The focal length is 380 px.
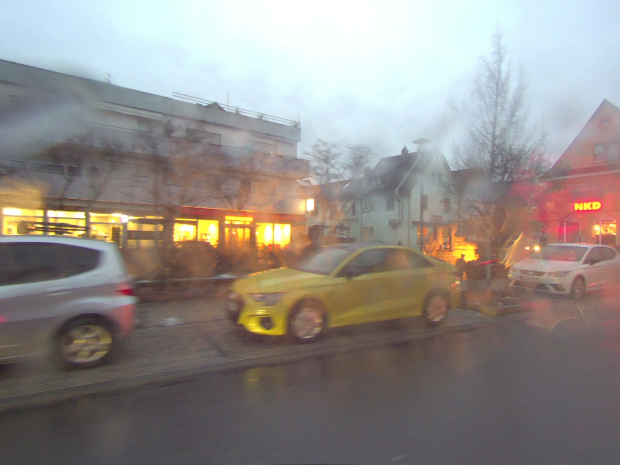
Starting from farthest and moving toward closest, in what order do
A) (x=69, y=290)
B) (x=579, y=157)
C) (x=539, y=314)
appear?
1. (x=579, y=157)
2. (x=539, y=314)
3. (x=69, y=290)

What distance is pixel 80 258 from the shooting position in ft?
15.0

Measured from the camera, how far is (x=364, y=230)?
42.0 meters

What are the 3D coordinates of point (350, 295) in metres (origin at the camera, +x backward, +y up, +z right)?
(-5.98, -0.96, 0.64)

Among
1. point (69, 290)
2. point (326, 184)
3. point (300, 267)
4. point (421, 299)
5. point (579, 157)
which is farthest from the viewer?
point (579, 157)

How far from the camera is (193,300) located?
8994mm

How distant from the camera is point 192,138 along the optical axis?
9767 millimetres

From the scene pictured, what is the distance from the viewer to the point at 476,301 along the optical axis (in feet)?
27.2

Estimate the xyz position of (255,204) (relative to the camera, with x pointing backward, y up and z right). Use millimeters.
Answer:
(-26882, 1908, -3779)

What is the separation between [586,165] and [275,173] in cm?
2690

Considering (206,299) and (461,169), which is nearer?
(206,299)

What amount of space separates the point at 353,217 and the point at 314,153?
103 ft

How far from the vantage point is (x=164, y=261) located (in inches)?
384

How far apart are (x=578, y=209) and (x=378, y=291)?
35494 mm

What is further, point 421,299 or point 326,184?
point 326,184

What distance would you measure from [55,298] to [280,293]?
106 inches

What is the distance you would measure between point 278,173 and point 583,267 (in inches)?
880

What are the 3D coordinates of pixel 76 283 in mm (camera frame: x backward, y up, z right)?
(-4463, -565, -2700)

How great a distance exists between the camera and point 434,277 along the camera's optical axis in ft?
22.5

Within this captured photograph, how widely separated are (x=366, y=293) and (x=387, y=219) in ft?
111

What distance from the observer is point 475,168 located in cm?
943

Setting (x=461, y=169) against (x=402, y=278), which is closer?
(x=402, y=278)

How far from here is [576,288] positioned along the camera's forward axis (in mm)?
10021
